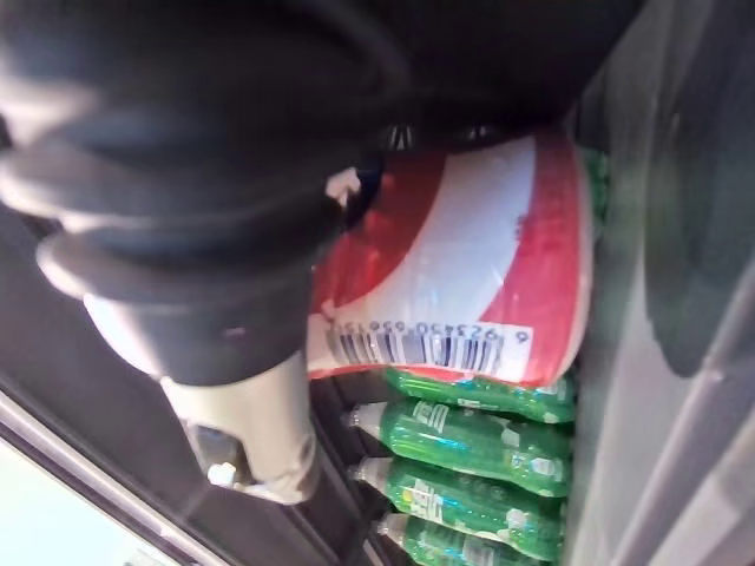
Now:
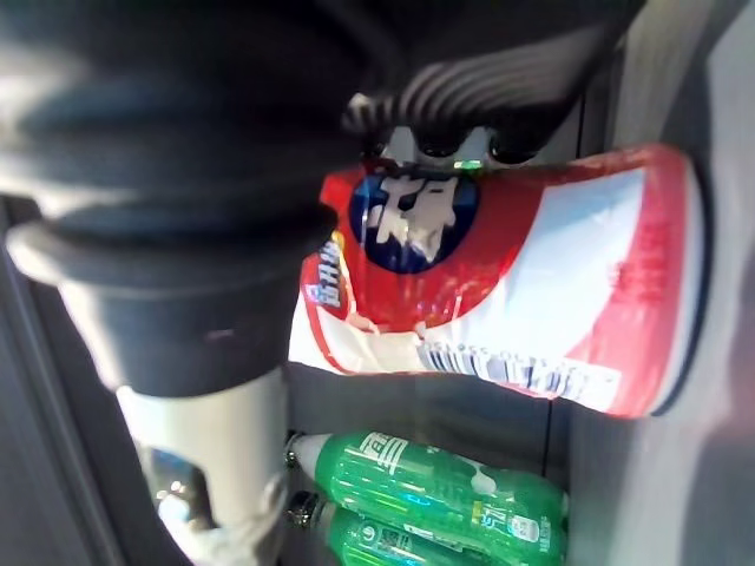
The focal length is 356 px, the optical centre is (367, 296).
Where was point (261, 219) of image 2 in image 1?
on the gripper
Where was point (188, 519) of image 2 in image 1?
moved
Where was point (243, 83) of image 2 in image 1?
on the gripper
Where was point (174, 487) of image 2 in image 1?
moved
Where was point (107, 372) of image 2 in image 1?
on the gripper
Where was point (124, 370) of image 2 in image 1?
on the gripper
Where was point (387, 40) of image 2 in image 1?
on the gripper
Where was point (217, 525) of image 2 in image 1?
moved
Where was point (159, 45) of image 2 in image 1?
on the gripper
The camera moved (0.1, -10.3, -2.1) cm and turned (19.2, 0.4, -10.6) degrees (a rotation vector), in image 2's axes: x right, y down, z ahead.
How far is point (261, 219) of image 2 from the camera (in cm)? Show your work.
In image 1: it moves with the camera, so can't triangulate
Estimated depth ≈ 5.6 cm
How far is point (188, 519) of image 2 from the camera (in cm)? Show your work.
In image 1: it moved, so can't triangulate
Estimated depth ≈ 7.3 cm
